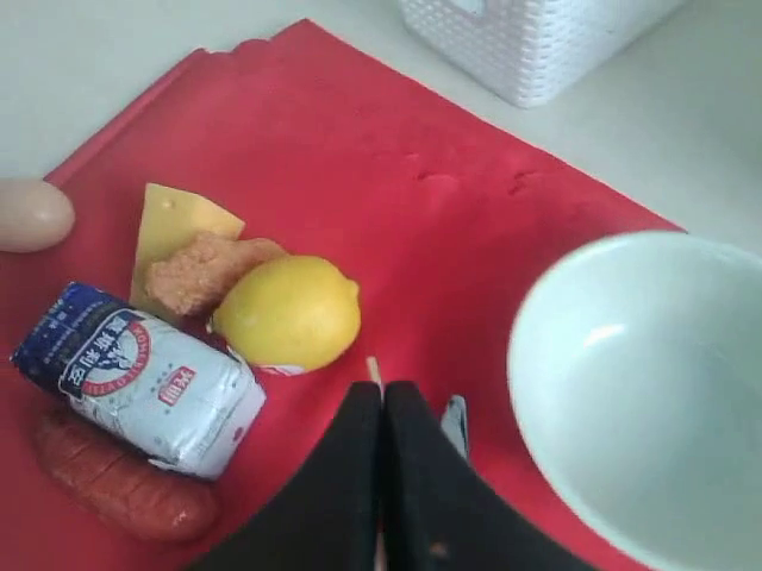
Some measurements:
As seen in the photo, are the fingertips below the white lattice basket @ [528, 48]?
Yes.
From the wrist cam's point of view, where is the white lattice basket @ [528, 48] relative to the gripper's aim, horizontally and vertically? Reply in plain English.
Along its own axes, the gripper should go toward the white lattice basket by 8.3 centimeters right and 6.9 centimeters up.
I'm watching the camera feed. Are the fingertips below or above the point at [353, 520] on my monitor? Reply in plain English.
The fingertips appear above the point at [353, 520] in the frame.
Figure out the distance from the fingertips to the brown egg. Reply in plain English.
Straight-line range from the fingertips to the brown egg: 27.4 centimeters.
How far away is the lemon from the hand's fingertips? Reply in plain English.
The gap between the jaw tips and the lemon is about 13.7 centimeters.
